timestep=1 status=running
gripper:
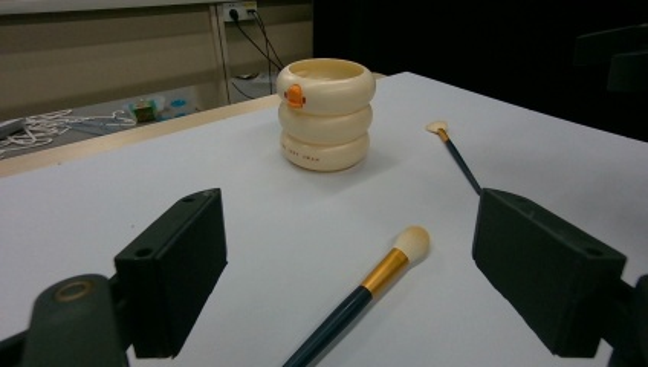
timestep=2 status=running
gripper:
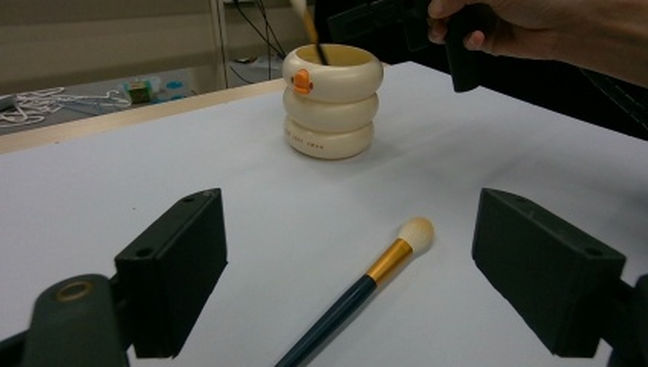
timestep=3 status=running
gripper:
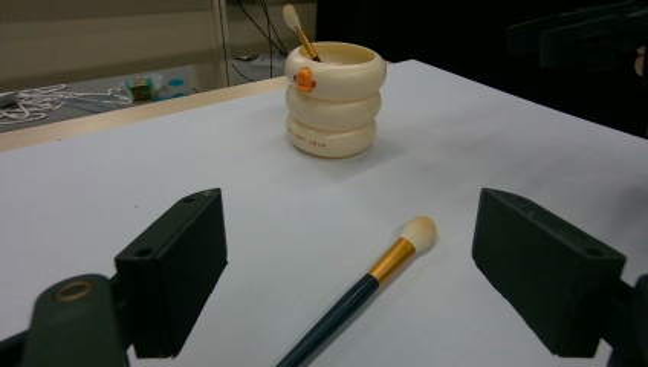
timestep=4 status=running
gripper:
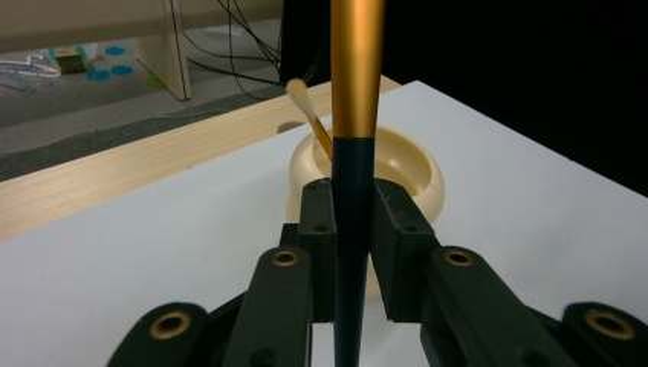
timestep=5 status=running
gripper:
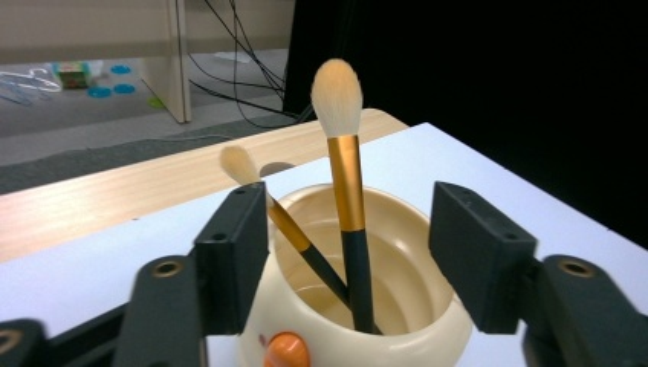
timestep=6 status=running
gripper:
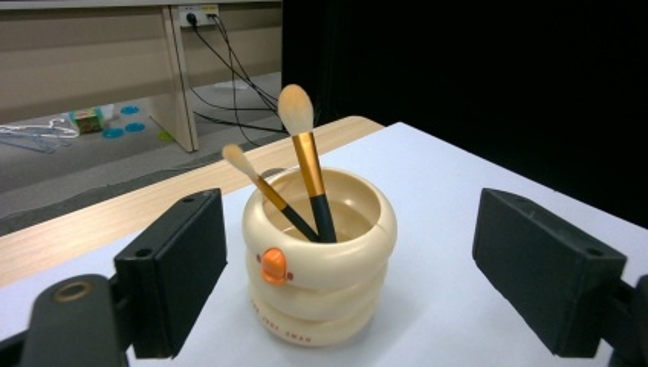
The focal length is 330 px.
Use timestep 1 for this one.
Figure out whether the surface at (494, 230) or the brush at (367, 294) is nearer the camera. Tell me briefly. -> The surface at (494, 230) is closer to the camera.
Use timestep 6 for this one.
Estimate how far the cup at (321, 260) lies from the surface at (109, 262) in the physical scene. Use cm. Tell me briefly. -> ~21.6 cm
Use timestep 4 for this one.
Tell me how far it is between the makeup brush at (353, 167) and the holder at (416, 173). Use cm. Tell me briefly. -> I get 15.6 cm.
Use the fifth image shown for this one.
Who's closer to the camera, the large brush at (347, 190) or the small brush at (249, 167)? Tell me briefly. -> Should be the small brush.
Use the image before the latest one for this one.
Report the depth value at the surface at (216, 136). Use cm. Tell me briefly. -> 152.1 cm or so.
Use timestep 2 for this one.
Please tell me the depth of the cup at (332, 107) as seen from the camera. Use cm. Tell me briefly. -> Estimated at 31.6 cm.
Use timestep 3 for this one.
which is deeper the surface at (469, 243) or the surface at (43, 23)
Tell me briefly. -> My answer is the surface at (43, 23).
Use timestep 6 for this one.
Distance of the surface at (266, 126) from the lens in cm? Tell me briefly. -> It's about 195.6 cm away.
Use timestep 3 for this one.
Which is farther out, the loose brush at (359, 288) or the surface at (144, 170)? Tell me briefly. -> Looks like the surface at (144, 170).
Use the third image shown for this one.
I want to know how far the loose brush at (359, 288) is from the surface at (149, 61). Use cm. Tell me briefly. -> About 160.2 cm apart.
